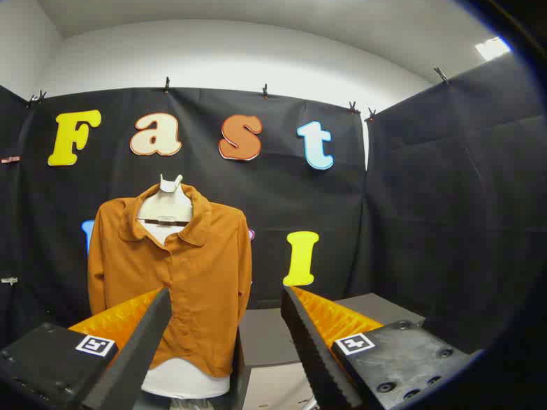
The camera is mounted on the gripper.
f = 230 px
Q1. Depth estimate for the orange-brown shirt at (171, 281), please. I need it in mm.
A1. 488 millimeters.

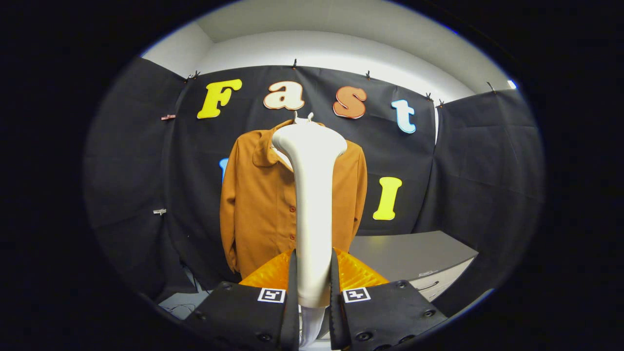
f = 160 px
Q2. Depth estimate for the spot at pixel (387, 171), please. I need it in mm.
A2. 892 millimeters.

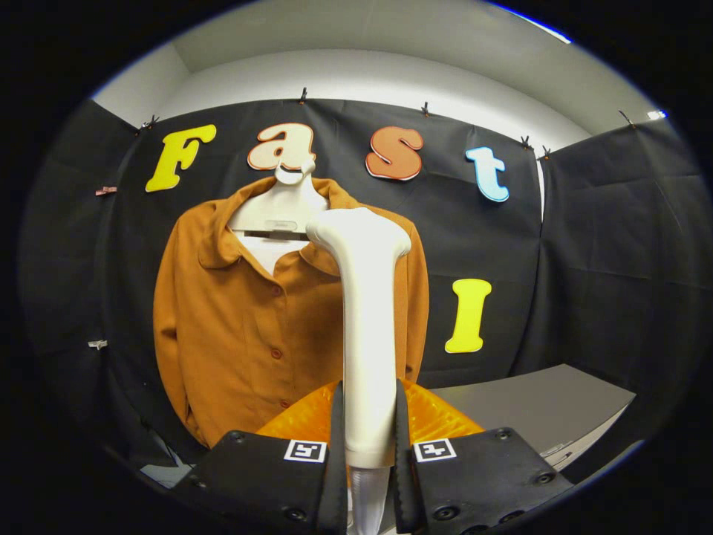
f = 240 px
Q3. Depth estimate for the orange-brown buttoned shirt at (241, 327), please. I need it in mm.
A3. 298 millimeters.

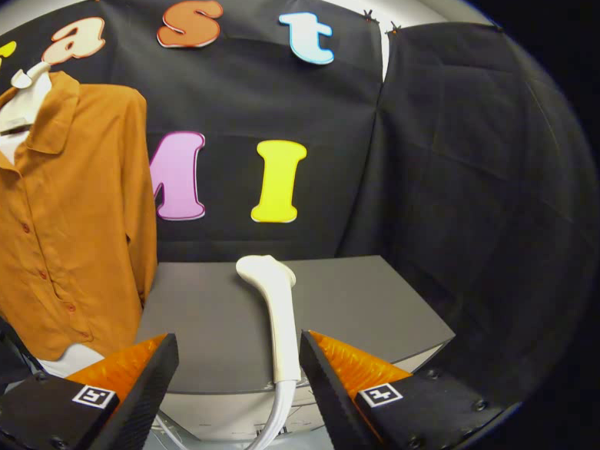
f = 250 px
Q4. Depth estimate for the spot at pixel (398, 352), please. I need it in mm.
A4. 321 millimeters.

